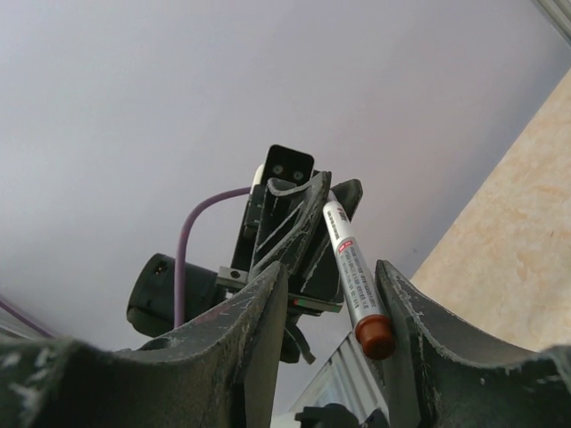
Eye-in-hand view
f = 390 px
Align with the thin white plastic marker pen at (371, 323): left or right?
right

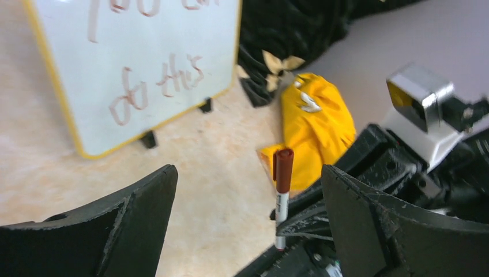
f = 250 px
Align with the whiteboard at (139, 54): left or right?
left

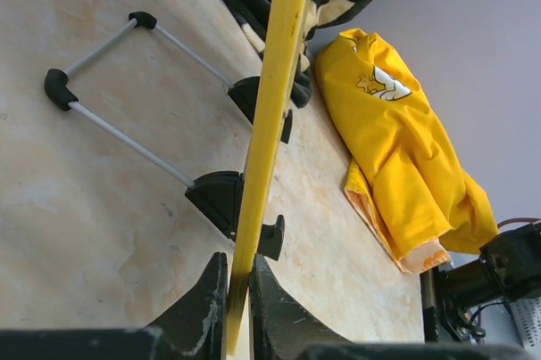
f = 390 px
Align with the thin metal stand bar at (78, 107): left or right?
left

